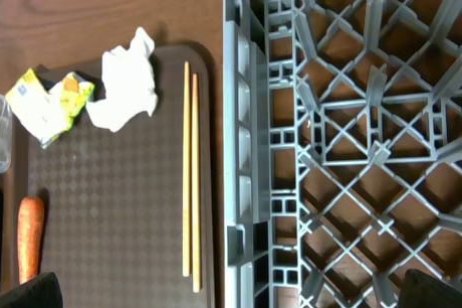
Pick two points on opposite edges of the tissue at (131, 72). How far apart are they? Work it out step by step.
Physical size ≈ 12.2 cm
Edges: (113, 131), (145, 31)
Apparent size = √((145 - 113)² + (131 - 31)²) = 105 px
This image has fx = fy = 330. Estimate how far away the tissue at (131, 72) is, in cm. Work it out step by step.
Depth = focal length × physical size / apparent size = 330 × 12.2 / 105 = 38.3 cm
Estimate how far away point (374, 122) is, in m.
0.294
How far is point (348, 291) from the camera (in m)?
0.300
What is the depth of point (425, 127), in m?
0.280
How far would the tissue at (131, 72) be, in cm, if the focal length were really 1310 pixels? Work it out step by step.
Depth = focal length × physical size / apparent size = 1310 × 12.2 / 105 = 152.2 cm
